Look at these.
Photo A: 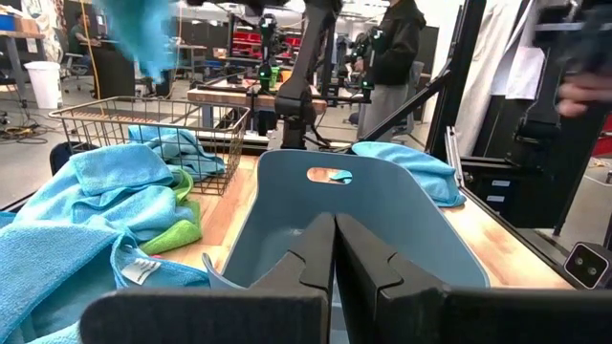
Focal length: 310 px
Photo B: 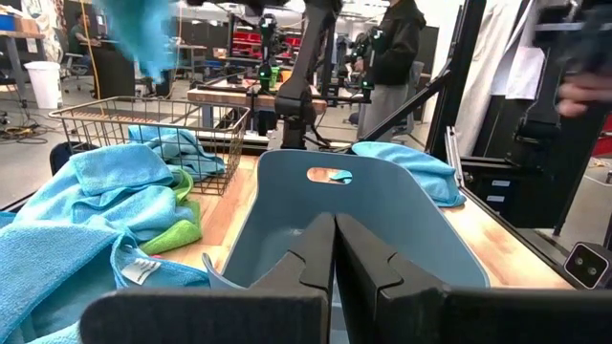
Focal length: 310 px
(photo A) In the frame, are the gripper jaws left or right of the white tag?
right
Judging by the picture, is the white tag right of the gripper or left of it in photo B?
left
